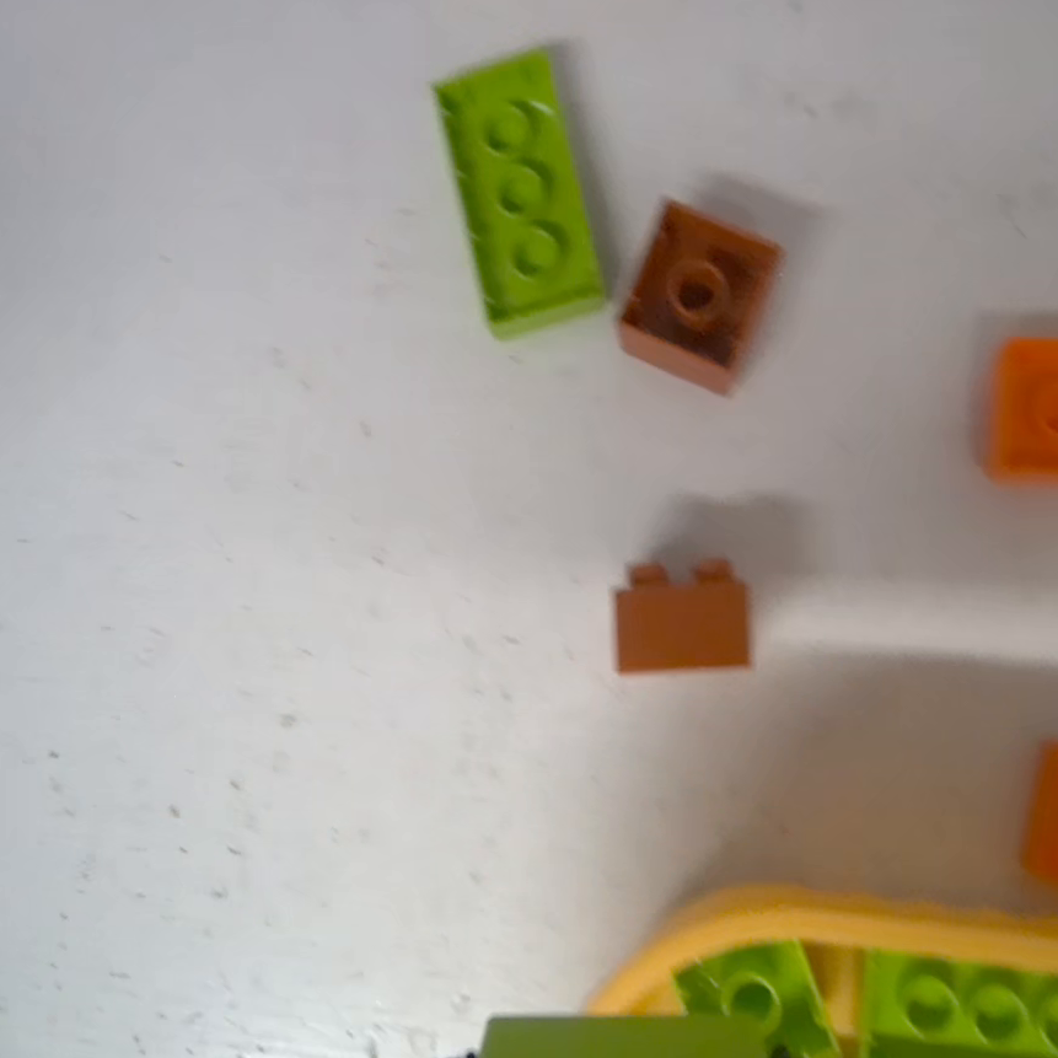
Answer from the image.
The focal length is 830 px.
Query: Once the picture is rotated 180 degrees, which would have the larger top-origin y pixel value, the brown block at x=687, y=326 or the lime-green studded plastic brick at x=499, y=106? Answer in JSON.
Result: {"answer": "the lime-green studded plastic brick"}
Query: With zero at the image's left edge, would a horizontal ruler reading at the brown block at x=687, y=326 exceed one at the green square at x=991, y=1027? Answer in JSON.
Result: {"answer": "no"}
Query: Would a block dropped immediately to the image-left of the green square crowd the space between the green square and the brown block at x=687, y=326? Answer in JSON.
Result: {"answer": "yes"}
